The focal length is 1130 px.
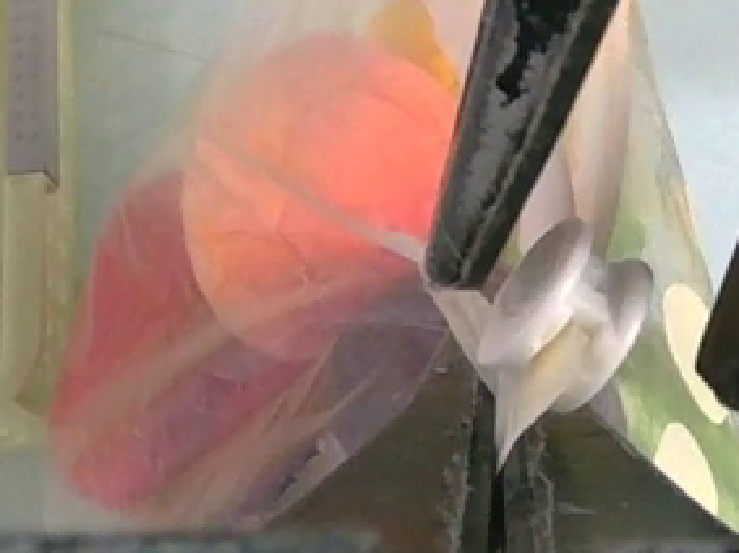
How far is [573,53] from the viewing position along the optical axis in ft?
0.276

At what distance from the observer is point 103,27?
430 mm

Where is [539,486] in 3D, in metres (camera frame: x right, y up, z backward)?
(0.014, -0.016, -0.089)

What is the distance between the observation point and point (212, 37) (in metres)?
0.425

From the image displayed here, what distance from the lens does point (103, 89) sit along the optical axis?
1.380ft

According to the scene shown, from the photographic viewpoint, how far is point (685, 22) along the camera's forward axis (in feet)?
1.372

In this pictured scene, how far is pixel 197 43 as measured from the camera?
42.5 cm

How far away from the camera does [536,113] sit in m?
0.088

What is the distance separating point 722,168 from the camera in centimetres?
39.9

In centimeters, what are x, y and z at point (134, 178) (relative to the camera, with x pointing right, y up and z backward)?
(-7.9, 3.4, -39.6)

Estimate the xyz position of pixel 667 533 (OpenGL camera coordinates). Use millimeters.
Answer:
(21, -18, -79)

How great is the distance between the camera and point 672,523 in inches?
3.18
